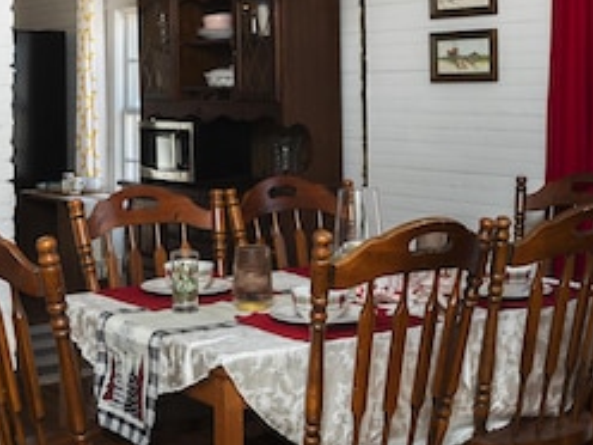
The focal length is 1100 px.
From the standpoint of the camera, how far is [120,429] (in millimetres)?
2750

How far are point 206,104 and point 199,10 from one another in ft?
1.77

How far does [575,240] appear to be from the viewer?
8.92ft

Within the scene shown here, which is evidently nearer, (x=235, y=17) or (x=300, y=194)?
(x=300, y=194)

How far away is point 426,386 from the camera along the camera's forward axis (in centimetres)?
257

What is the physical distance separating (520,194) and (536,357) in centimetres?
115

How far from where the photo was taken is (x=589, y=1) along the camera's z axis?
4.08 metres

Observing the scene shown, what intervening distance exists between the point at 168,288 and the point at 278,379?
0.73 m

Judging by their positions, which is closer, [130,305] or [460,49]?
[130,305]

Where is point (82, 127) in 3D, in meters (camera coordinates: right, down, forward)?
(-1.41, -0.62, 7.25)

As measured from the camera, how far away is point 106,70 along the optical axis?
7225 mm

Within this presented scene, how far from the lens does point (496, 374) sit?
2944mm

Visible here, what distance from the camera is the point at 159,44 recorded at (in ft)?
19.2

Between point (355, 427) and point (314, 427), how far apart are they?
0.09m

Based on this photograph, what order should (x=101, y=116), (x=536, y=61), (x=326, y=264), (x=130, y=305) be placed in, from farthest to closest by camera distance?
(x=101, y=116)
(x=536, y=61)
(x=130, y=305)
(x=326, y=264)

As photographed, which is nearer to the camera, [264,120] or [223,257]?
[223,257]

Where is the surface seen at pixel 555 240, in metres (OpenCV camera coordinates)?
(0.63, 0.04, 2.68)

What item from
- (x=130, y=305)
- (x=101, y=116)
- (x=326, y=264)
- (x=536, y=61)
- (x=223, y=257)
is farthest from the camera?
(x=101, y=116)

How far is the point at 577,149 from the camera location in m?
4.17

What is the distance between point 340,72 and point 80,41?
2523 millimetres

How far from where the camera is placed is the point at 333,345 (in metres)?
2.56

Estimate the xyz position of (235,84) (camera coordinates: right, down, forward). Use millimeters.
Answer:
(-300, -677, 5393)

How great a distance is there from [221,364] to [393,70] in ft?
9.47
